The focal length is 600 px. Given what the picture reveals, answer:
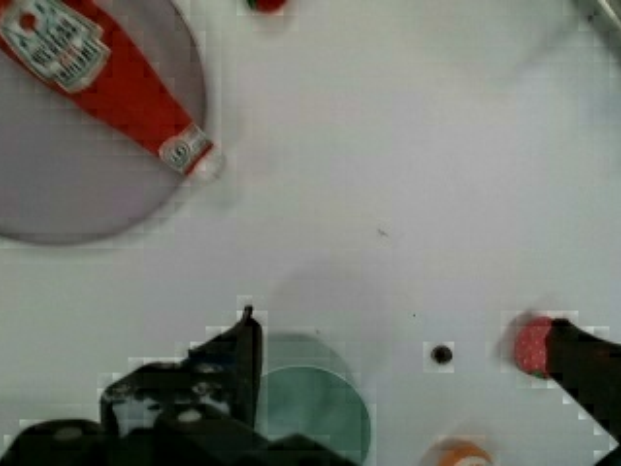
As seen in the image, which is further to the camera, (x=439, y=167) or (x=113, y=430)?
(x=439, y=167)

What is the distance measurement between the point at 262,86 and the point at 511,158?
21.1 cm

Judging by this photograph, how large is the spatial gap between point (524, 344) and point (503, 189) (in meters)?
0.124

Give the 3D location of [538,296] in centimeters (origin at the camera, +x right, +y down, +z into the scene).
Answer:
(18.1, 5.0, 48.7)

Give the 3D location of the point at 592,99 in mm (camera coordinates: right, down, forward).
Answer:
(230, -109, 500)

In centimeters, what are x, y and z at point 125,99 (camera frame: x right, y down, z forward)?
(-12.6, -9.0, 40.2)

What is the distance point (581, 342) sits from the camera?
15.2 cm

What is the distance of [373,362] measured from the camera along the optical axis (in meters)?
0.479

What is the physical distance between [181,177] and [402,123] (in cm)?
18.5

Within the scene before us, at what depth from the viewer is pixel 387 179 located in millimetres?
494

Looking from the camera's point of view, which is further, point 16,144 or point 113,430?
point 16,144

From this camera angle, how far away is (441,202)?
495mm

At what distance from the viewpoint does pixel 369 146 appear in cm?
49.2

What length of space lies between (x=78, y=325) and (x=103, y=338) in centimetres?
2.3

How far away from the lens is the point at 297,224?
488mm

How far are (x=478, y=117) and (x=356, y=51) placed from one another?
115 mm

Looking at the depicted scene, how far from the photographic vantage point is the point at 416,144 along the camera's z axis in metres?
0.495

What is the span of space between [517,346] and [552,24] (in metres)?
0.256

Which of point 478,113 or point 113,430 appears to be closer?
point 113,430

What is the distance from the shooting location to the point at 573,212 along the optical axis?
1.623 ft

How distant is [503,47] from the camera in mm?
485
